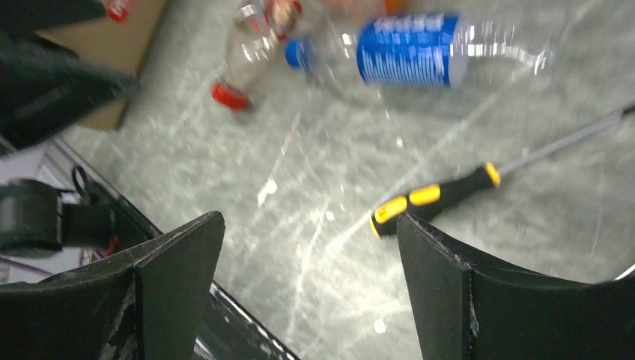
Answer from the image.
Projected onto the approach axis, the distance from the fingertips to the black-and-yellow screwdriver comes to 7 centimeters.
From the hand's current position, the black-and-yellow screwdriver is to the right.
